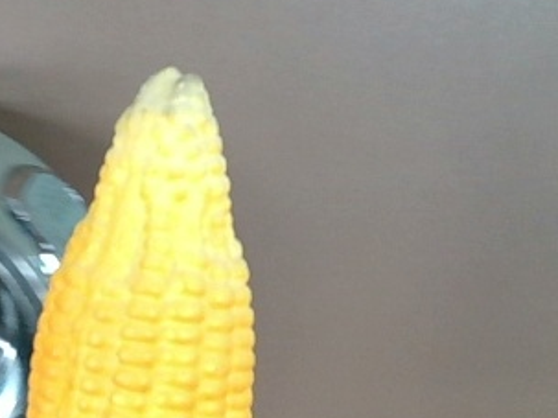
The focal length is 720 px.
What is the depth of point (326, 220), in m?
0.440
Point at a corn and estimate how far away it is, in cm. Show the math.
Position in the image: (140, 394)
Edges: (32, 369), (251, 383)
Span in pixels = sqrt((251 - 32)^2 + (383 - 369)^2) = 219 px
True span: about 3.9 cm
Distance = focal length * true span / span in pixels = 720 * 3.9 / 219 = 12.8 cm
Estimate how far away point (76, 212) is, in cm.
37.1
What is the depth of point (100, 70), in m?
0.417
